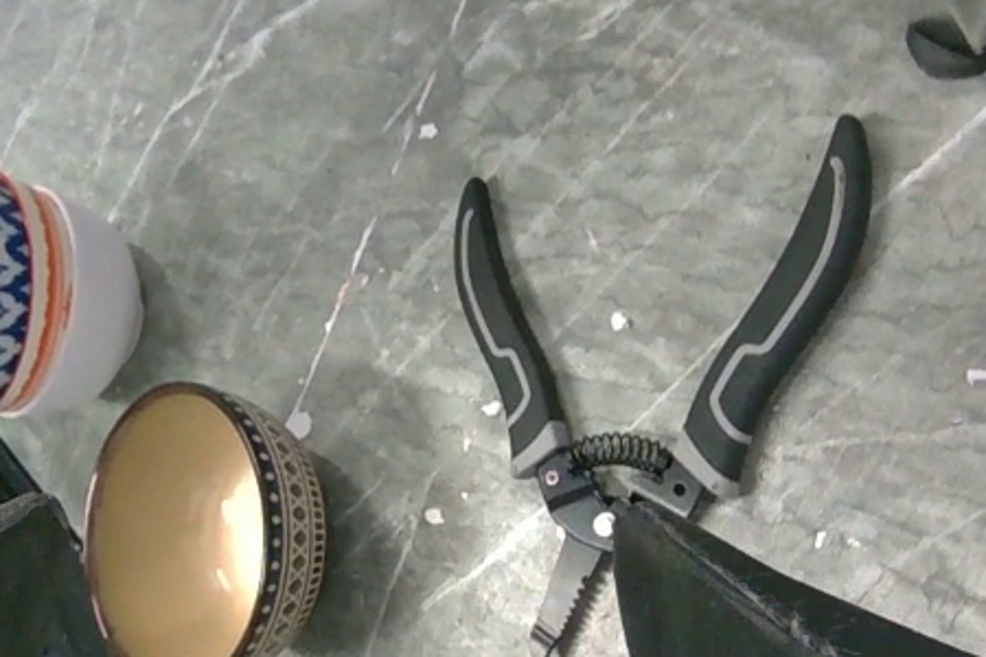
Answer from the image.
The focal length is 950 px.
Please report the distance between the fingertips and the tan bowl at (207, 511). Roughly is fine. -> 10 inches
